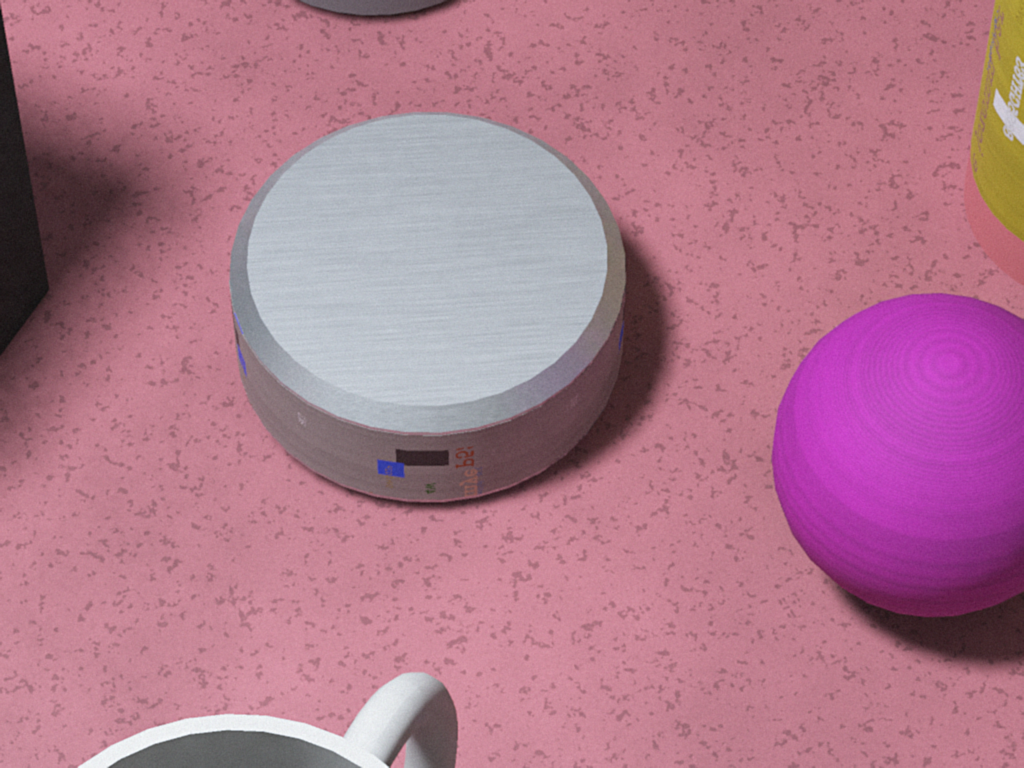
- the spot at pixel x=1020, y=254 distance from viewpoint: 82.5 centimeters.
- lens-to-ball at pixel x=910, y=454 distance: 73.5 centimeters.
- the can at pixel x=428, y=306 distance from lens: 78.6 centimeters.
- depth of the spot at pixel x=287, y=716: 77.0 centimeters.
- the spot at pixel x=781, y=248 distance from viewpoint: 83.8 centimeters.
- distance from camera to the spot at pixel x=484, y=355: 77.9 centimeters.
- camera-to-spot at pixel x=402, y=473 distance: 78.6 centimeters.
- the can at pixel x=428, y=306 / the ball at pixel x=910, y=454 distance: 11.3 centimeters.
